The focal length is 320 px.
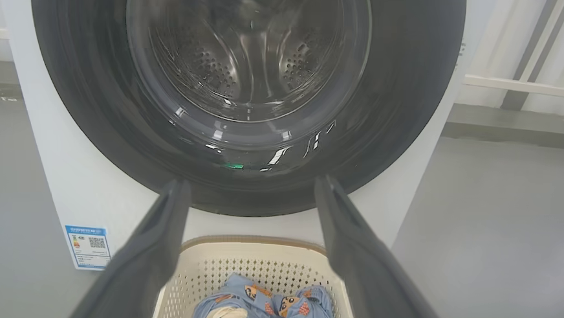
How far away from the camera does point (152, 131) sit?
427 mm

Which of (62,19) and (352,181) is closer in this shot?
(62,19)

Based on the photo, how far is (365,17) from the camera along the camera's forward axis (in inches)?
15.01

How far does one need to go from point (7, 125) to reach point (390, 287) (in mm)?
1380

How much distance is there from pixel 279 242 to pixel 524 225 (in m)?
0.80

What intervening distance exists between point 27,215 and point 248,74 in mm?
655

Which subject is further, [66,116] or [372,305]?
[66,116]

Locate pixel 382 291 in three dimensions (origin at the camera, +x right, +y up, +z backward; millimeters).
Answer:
(21, -28, -68)

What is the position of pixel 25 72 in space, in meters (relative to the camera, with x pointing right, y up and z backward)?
(-0.335, 0.112, -0.384)

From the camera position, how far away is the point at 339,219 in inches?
3.42

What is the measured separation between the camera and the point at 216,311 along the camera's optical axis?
485 millimetres

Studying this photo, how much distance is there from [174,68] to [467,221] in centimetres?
88.8

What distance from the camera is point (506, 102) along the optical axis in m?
1.65

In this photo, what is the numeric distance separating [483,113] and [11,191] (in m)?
1.85

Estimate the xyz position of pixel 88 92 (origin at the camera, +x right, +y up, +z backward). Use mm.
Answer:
(-243, 84, -381)

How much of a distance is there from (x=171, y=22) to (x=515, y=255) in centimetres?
94.7

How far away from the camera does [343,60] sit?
43.6cm

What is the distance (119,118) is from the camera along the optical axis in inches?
15.97

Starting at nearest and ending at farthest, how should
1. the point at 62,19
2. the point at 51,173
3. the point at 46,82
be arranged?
the point at 62,19 → the point at 46,82 → the point at 51,173

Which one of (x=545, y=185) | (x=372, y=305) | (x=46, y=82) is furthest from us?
(x=545, y=185)

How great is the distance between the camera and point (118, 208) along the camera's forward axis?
0.51m

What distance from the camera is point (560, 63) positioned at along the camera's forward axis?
146.2 cm

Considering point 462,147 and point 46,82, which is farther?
point 462,147
